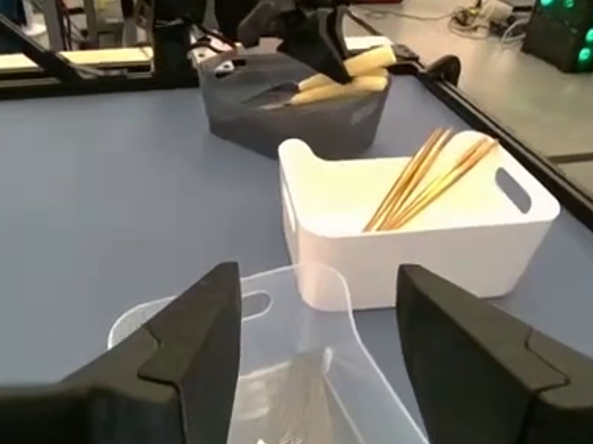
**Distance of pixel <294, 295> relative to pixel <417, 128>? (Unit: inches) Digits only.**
15.7

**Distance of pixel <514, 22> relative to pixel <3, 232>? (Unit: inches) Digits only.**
164.2

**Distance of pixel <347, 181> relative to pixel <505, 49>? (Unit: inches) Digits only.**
145.7

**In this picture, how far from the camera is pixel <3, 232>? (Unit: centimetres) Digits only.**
45.2

